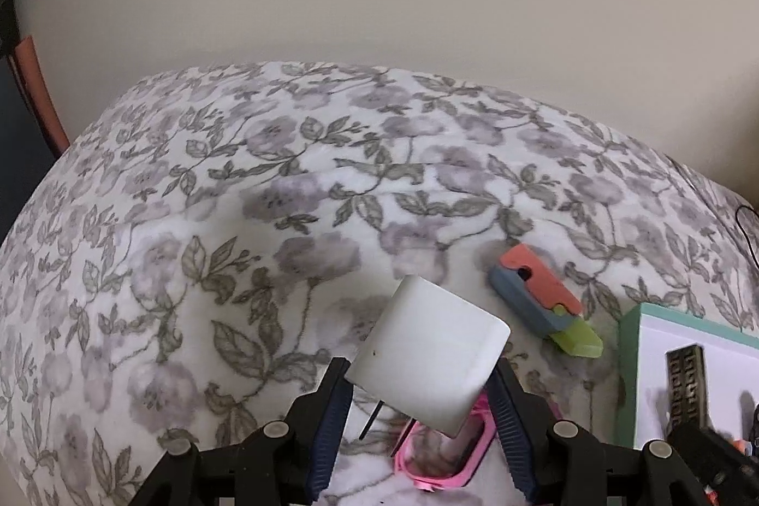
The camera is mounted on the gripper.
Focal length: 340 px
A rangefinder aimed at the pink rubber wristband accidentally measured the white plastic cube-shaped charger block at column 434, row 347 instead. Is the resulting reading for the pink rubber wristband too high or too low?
too low
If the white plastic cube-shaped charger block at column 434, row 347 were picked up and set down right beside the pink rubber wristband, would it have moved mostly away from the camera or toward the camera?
away from the camera
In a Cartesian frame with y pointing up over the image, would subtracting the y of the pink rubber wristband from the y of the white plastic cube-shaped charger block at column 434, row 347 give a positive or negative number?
positive
